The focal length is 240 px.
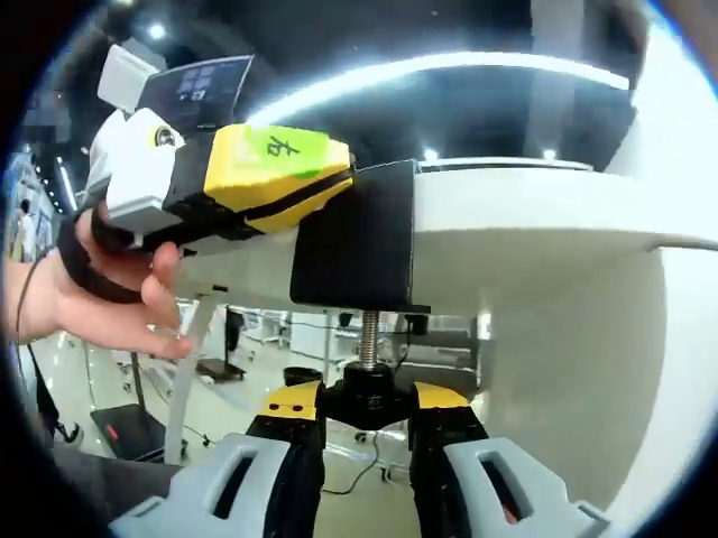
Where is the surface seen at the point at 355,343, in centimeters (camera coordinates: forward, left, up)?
(260.6, 17.9, -83.5)

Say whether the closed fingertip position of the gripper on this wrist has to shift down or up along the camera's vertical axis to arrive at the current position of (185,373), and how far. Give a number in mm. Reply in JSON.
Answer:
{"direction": "down", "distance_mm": 262}

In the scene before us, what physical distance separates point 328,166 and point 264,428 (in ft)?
0.296

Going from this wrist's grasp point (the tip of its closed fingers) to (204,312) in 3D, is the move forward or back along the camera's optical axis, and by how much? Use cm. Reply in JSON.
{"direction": "forward", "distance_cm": 41.8}

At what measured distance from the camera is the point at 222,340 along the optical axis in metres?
1.720

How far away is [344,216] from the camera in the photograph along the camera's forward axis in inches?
3.32

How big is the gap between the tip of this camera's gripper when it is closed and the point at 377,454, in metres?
1.045

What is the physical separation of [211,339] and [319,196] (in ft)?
7.258

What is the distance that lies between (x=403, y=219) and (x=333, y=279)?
0.104 feet

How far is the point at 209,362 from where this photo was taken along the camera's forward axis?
1.555m

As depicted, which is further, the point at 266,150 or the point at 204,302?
the point at 204,302

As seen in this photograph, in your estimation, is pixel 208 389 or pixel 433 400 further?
pixel 208 389

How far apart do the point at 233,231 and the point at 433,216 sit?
0.264 ft

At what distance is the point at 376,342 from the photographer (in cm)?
9.6

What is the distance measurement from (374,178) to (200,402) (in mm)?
1647

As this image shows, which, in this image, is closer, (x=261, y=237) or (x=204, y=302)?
(x=261, y=237)

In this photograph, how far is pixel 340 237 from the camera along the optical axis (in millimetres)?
84

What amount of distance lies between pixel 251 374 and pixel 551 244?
224.9 centimetres

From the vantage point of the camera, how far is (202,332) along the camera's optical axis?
547 millimetres

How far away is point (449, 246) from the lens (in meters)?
0.084

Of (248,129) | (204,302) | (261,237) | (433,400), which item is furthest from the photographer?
(204,302)

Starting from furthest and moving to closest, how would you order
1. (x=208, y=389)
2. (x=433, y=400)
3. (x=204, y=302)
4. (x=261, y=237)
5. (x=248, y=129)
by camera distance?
1. (x=208, y=389)
2. (x=204, y=302)
3. (x=261, y=237)
4. (x=433, y=400)
5. (x=248, y=129)

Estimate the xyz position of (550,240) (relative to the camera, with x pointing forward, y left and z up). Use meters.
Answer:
(0.067, -0.065, 0.011)

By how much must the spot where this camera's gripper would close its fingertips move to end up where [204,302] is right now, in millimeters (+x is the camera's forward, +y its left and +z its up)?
(416, 480, -34)

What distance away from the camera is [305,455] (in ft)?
0.180

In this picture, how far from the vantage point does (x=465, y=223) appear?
73 mm

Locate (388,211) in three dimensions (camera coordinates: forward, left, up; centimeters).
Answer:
(7.8, -0.6, 2.0)
